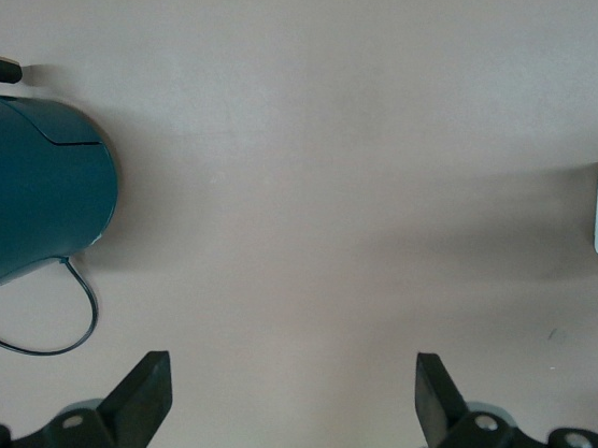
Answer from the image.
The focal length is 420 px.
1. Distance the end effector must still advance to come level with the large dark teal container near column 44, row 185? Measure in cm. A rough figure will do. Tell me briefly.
Close to 30cm.
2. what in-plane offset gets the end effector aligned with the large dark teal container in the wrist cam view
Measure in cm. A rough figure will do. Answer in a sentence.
The offset is 30cm left and 8cm up.
